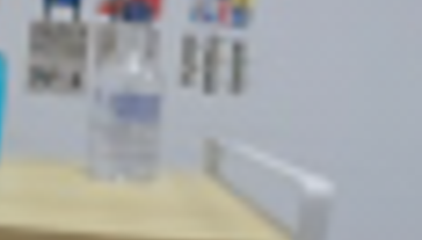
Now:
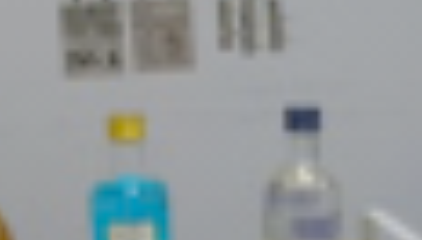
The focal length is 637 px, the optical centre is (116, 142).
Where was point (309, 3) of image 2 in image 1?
[274, 51]
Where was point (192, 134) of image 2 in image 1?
hidden
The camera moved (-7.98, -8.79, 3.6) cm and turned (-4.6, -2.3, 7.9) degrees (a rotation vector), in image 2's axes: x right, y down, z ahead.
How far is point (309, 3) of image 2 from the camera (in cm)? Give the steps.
In image 1: (274, 51)
Lens distortion: too large to triangulate
Estimated depth ≈ 197.9 cm
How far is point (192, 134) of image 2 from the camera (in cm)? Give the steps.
In image 1: hidden, so can't triangulate
Estimated depth ≈ 203.8 cm
